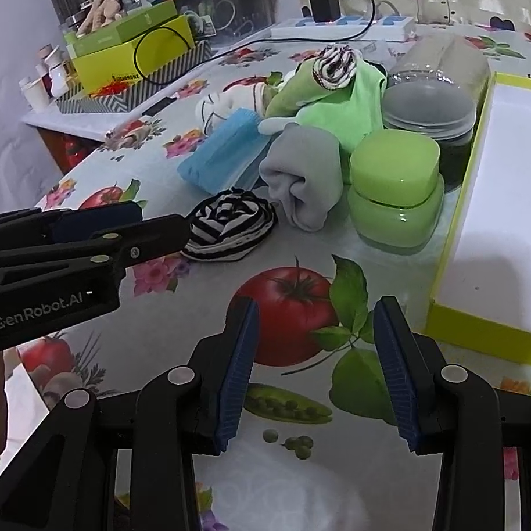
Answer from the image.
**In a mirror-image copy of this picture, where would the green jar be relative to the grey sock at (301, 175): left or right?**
left

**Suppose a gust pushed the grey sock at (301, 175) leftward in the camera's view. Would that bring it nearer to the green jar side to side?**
no

